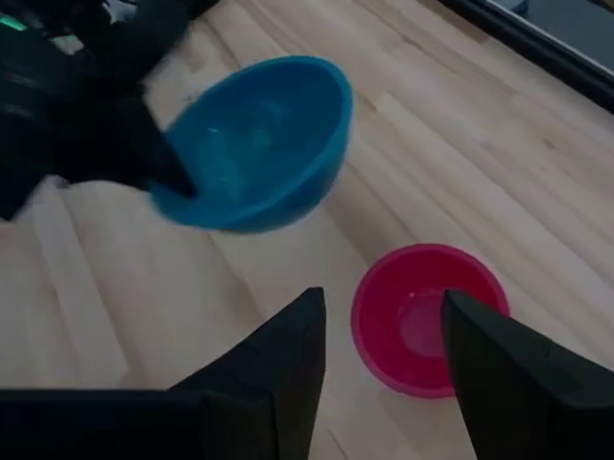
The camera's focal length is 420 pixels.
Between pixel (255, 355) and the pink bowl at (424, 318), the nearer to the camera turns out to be pixel (255, 355).
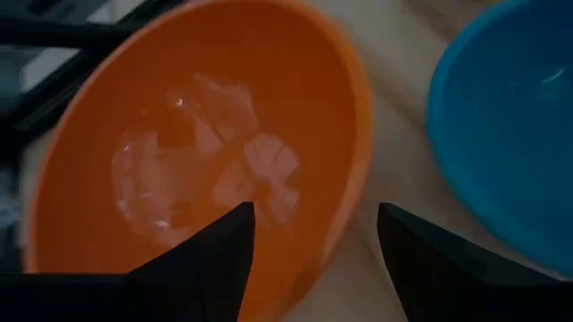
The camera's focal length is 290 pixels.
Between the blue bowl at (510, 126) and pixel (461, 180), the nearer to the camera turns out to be pixel (461, 180).
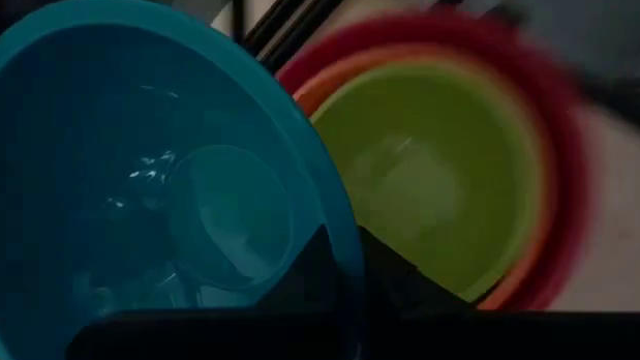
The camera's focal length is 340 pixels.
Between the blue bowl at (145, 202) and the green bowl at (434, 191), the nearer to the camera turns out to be the blue bowl.
